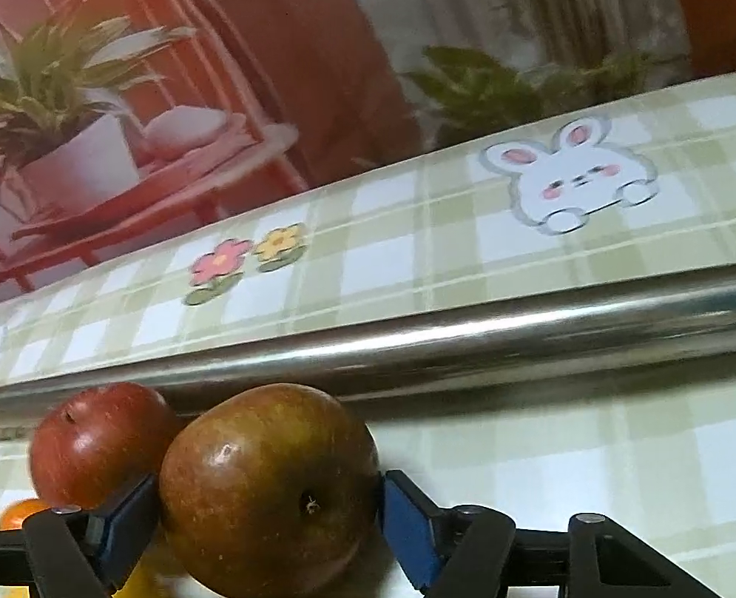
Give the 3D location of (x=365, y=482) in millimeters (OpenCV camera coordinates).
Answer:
(0, 44, 130)

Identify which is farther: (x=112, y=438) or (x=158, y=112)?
(x=158, y=112)

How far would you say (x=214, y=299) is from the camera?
29.4 cm

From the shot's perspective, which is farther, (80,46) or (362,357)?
(80,46)

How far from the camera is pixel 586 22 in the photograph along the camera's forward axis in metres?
0.421

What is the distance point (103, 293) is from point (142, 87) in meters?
0.227

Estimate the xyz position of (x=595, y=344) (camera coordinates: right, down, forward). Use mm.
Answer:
(70, 12, 159)

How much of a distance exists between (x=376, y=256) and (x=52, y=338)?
24.3cm

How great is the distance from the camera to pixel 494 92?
1.572 ft

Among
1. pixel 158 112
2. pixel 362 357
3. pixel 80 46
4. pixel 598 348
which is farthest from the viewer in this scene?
pixel 158 112

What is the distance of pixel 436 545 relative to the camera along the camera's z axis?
0.309 feet

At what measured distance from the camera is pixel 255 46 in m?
0.450

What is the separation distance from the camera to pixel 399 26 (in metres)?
0.440

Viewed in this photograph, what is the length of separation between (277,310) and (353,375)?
0.088 m

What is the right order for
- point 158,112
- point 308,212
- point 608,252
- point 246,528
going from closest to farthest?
point 246,528 < point 608,252 < point 308,212 < point 158,112

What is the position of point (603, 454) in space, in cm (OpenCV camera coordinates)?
(7.4, 4.5, 15.5)

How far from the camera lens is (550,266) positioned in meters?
0.216

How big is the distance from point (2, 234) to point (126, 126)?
0.244m

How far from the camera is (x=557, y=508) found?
150 millimetres

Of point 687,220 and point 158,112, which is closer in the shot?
point 687,220

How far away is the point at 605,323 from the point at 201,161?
46.3 cm

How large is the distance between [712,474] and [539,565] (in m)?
0.090

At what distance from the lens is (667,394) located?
0.520 feet
